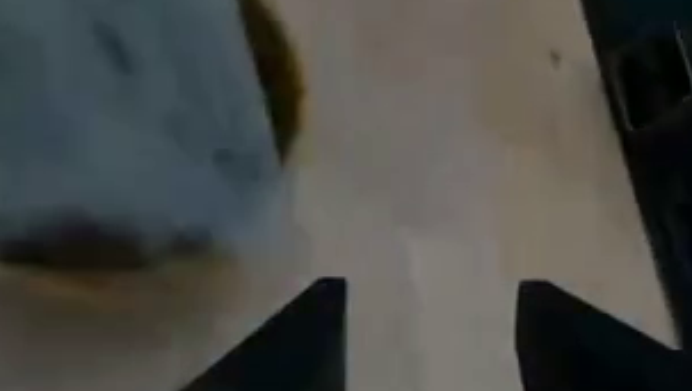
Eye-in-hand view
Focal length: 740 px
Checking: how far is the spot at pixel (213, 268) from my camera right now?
about 10.8 inches
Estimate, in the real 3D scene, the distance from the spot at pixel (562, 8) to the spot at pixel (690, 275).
about 5.8 inches
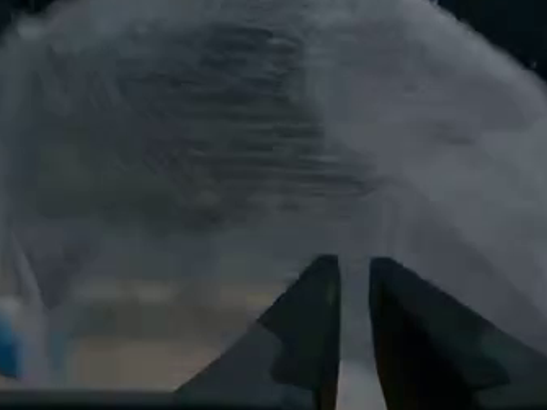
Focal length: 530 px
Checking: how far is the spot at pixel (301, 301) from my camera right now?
about 3.2 inches
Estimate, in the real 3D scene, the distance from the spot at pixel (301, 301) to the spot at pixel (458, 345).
about 1.0 inches
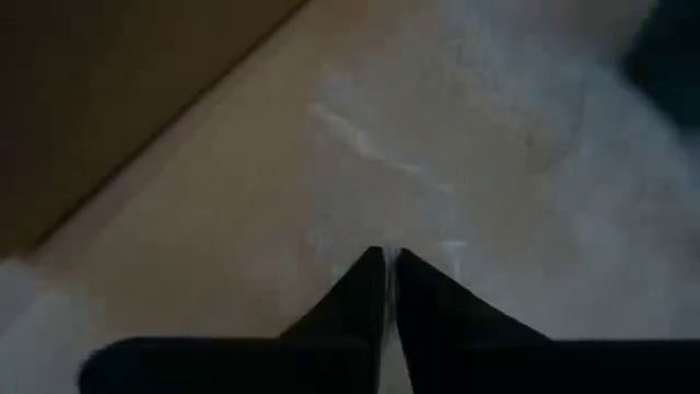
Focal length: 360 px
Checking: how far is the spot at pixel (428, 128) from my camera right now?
about 6.8 inches
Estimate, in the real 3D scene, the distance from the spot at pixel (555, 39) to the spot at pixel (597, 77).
about 1.3 inches
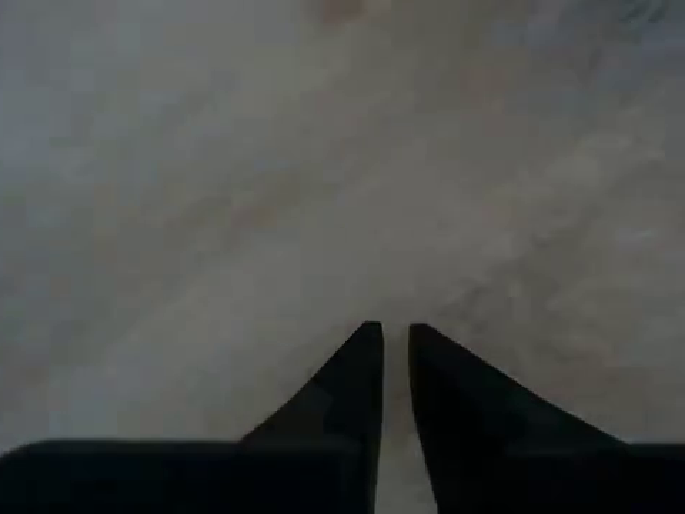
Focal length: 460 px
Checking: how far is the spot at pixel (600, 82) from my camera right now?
about 4.6 inches
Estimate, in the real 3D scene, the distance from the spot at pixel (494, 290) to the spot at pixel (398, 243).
about 1.0 inches
